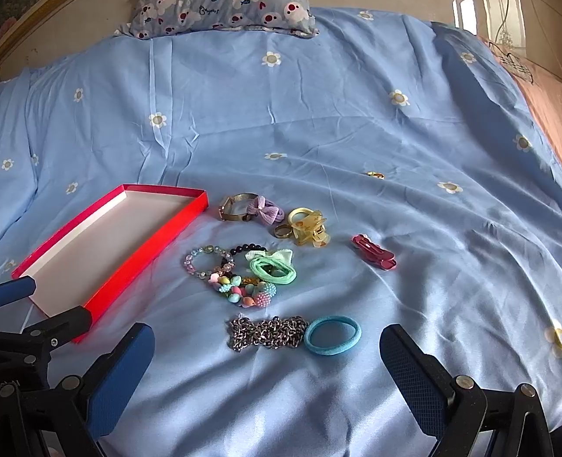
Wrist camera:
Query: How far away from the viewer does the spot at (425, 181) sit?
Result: 0.406 m
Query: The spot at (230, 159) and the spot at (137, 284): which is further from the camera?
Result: the spot at (230, 159)
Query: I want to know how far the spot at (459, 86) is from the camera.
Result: 0.513 m
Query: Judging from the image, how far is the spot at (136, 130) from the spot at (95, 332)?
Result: 0.557 m
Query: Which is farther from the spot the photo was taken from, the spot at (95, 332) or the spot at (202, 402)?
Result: the spot at (95, 332)
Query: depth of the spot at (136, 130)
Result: 0.590 m
